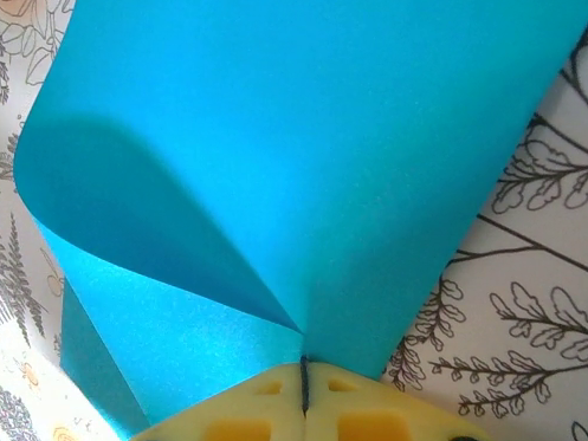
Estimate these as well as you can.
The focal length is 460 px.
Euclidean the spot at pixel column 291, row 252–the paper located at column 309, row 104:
26 mm
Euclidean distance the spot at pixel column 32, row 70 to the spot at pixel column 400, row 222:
113 mm
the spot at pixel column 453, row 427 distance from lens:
66 mm
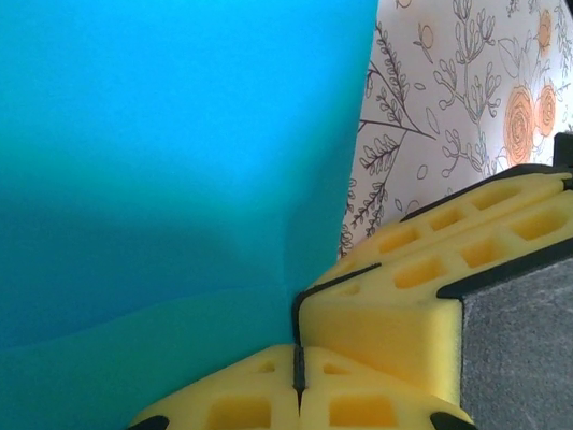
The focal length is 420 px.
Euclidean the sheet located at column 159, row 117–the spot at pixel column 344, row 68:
51 mm
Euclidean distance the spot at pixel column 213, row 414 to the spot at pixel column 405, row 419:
31 mm
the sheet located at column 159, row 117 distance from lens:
70 mm
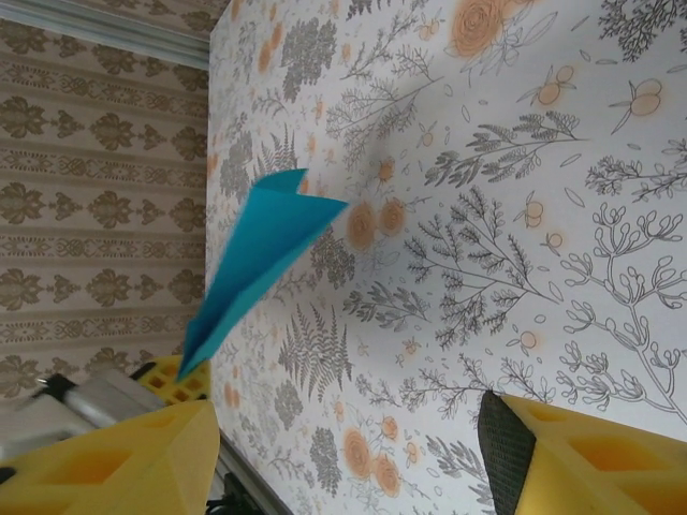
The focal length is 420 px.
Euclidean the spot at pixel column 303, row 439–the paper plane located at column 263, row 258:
261 mm
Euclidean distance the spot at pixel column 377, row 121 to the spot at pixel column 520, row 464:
303 mm
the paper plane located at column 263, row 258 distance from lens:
264 mm
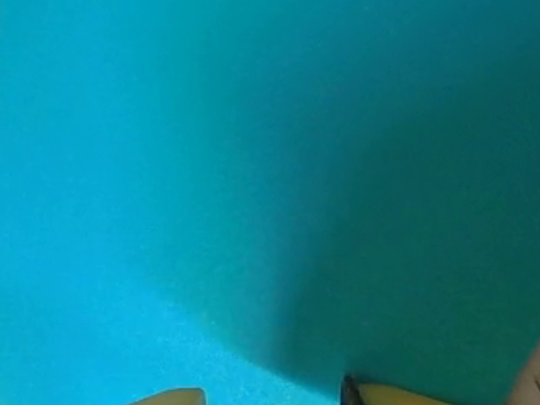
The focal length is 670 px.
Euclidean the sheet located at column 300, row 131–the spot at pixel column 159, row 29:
25 mm
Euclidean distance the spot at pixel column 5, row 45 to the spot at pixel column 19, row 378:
69 mm
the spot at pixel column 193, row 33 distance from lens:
88 mm
